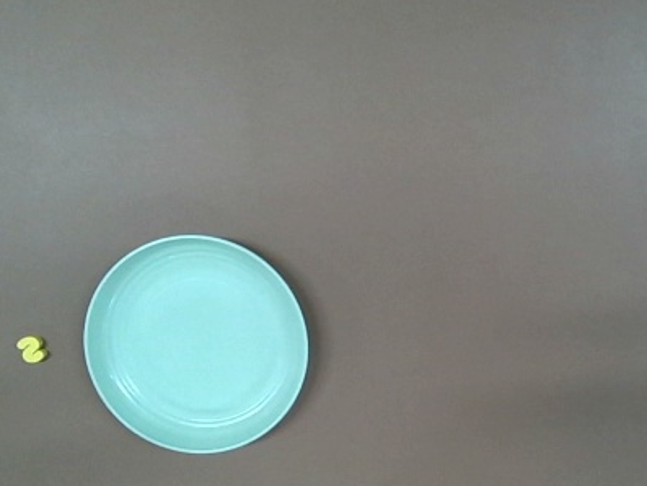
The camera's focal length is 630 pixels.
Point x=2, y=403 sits 23.9 in from the camera.
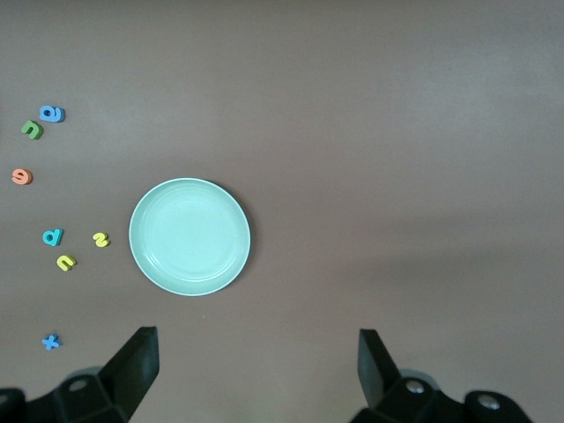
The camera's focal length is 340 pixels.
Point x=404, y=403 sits 3.8 in from the camera.
